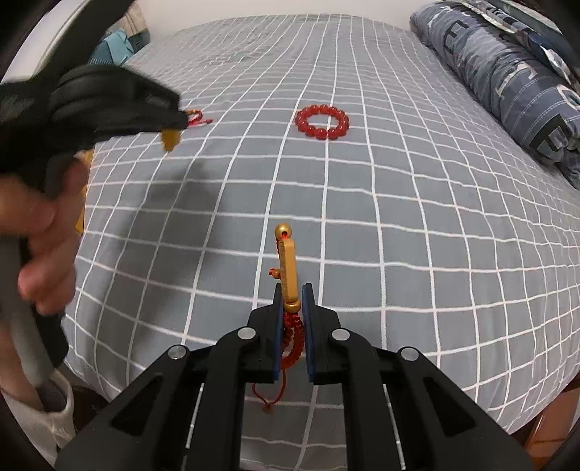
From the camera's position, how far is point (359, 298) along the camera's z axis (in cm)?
15.8

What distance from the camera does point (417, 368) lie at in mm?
52

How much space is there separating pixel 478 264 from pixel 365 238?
12.5 cm

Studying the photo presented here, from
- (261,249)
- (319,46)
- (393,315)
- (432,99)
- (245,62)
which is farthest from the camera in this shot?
(319,46)

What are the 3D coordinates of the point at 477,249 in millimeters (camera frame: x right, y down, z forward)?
(185, 13, 171)

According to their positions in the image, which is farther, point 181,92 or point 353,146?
point 181,92

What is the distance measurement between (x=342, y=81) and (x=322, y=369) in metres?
0.452

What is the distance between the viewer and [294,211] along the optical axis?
0.193m

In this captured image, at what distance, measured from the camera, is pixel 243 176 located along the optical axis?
212 millimetres

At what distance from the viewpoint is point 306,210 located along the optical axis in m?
0.194

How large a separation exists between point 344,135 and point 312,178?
3.40 inches

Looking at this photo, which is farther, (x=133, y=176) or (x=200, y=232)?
(x=133, y=176)

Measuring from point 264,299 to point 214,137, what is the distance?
207 millimetres

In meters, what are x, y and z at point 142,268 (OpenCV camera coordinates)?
(-0.140, 0.029, 0.167)

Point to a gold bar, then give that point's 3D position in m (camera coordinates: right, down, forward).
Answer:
(288, 268), at (-0.003, 0.013, 0.091)

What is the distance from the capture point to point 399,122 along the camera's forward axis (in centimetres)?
26.8

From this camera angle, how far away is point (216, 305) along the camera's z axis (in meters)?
0.153

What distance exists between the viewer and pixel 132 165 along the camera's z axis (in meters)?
0.232
